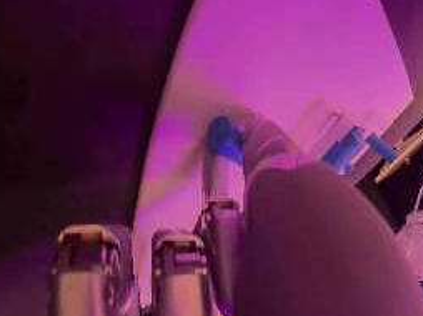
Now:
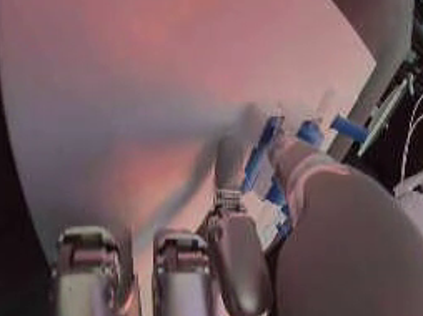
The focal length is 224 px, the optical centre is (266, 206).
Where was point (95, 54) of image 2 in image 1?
[254, 15]
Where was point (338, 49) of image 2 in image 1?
[389, 75]
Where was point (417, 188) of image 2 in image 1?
out of view
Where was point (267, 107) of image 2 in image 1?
[329, 103]
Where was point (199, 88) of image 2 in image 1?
[297, 70]
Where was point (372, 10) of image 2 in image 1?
[421, 52]
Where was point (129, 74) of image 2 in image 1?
[265, 39]
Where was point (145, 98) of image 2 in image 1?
[266, 62]
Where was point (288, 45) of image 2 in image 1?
[358, 62]
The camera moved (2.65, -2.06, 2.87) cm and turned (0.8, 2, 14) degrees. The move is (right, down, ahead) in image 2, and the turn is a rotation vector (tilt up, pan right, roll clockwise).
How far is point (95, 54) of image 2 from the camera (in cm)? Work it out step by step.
In image 1: (254, 15)
Lens distortion: too large to triangulate
Depth by eye ≈ 4.6 cm
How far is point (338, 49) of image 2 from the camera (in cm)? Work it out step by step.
In image 1: (389, 75)
Lens distortion: too large to triangulate
Depth by eye ≈ 16.9 cm
